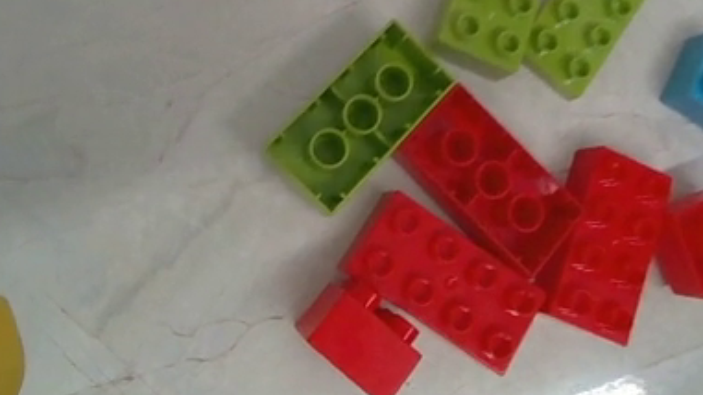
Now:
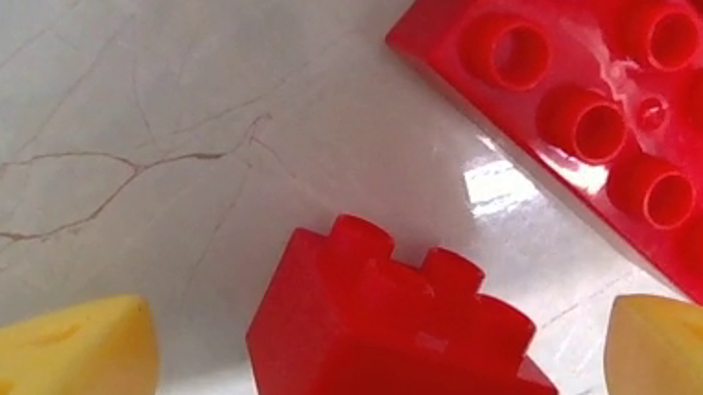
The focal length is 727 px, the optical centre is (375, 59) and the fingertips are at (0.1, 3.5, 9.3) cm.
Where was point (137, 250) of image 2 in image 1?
[250, 362]
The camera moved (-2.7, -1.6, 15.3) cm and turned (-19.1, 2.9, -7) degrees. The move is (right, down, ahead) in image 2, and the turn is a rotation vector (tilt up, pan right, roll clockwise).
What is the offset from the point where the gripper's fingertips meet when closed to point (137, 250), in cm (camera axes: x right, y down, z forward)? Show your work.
Match in image 1: (250, 362)
Lens distortion: small
Corrected for the turn = (250, 362) rotated by (19.1, -2.9, 7) degrees = (202, 88)
Shift in y = 88 − 250 = -162 px
Pixels from centre = 88 − 59 = 29 px
Depth = (focal length × move down − pixels from centre × move ahead) ÷ shift = (727 × (-1.6) − 29 × 15.3) ÷ (-162) = (-1163.2 − 443.7) ÷ (-162) = -1606.9 ÷ (-162) = 9.9 cm
Right of the camera = (x − centre x) × depth ÷ focal length = (137 − 375) × 9.9 ÷ 727 = -3.2 cm
Down from the camera = (y − centre y) × depth ÷ focal length = (250 − 59) × 9.9 ÷ 727 = 2.6 cm
From the fingertips = (right, down, depth) − fingertips = (-3.2, 2.6, 9.9) − (0.1, 3.5, 9.3) = (-3.3, -0.9, 0.6) cm
Would the fingertips close on that exact spot? maybe
